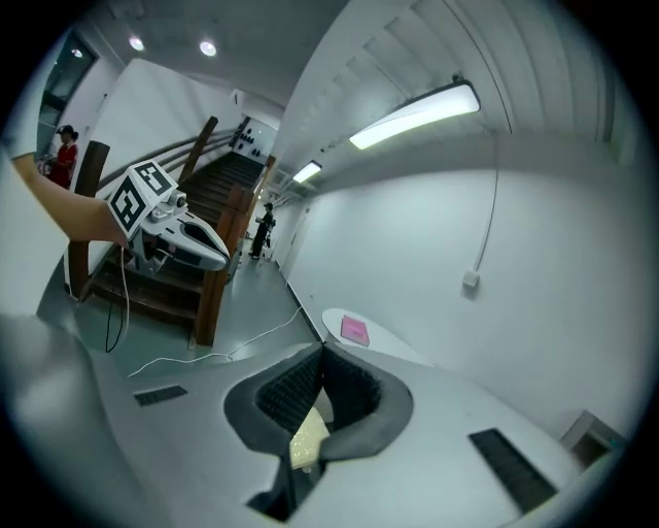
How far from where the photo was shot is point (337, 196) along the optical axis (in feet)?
8.43

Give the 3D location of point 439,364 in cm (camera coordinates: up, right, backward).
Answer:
(-61.8, 68.3, -74.7)

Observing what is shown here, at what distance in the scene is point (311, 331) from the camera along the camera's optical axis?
2032 mm

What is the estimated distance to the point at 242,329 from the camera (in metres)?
1.48

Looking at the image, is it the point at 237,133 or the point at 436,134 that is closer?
the point at 436,134

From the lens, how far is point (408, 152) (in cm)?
143.0

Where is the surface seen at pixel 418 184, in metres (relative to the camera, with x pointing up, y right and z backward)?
(0.758, 0.839, -1.245)

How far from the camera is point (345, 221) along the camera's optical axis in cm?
211.6

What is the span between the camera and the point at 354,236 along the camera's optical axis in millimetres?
1848

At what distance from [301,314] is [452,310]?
2.08 m

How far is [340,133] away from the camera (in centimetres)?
162.3

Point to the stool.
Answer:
(306, 443)

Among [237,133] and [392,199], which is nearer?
[392,199]

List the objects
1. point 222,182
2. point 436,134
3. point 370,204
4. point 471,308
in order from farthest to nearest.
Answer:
1. point 222,182
2. point 370,204
3. point 436,134
4. point 471,308

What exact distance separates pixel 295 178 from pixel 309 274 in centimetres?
201.7

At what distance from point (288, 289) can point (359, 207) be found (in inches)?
86.81

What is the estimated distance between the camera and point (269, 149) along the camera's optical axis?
5.14 metres

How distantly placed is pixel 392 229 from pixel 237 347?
1817 mm
